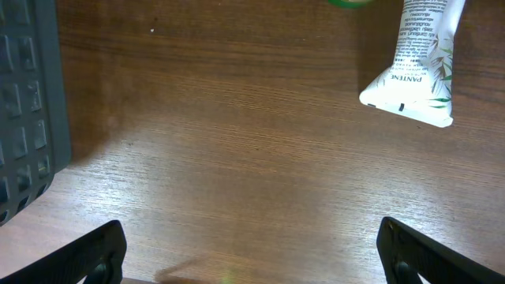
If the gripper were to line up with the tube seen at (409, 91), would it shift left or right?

right

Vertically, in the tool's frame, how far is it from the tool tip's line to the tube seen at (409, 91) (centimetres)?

1.9 up

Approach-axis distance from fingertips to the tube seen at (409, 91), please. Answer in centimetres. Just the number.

13.2

